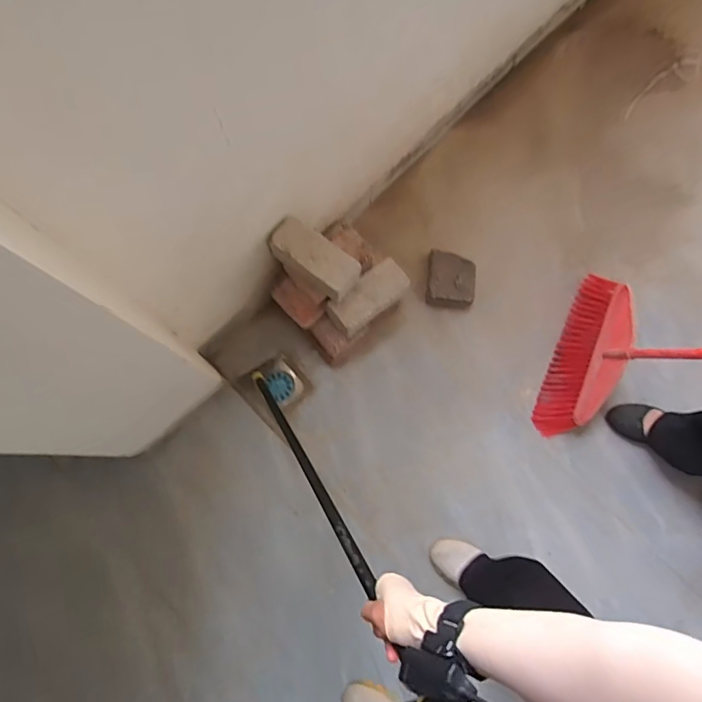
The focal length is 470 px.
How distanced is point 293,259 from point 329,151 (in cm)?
21.4

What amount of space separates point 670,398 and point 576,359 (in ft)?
0.749

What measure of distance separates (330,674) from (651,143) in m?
1.431

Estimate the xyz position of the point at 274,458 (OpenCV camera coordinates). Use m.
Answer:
(-0.174, 0.241, 1.063)

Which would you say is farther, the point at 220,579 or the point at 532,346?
the point at 532,346

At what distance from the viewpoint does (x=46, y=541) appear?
3.418 feet

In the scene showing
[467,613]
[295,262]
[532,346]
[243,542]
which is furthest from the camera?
[532,346]

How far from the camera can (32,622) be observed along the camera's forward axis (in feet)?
3.302

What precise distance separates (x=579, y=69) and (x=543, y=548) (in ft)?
3.895

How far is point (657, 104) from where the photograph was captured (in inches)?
48.39

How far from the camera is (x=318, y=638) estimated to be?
0.998m

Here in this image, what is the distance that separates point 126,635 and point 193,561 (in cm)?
19.5

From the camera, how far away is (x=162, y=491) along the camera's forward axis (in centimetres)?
103.3

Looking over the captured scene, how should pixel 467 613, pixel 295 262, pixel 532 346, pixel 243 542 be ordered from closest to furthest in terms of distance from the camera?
pixel 467 613
pixel 295 262
pixel 243 542
pixel 532 346

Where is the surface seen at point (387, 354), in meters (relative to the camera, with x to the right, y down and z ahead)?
(0.085, 0.007, 1.139)

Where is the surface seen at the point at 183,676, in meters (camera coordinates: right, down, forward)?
(-0.349, 0.676, 0.973)

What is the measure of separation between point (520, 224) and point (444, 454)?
0.596 metres

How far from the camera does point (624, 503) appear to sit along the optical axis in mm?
1101

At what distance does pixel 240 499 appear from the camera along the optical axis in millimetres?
1051

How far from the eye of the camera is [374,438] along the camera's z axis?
1.103 m

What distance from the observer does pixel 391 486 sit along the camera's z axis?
108.4 cm

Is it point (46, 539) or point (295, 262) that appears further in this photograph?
point (46, 539)
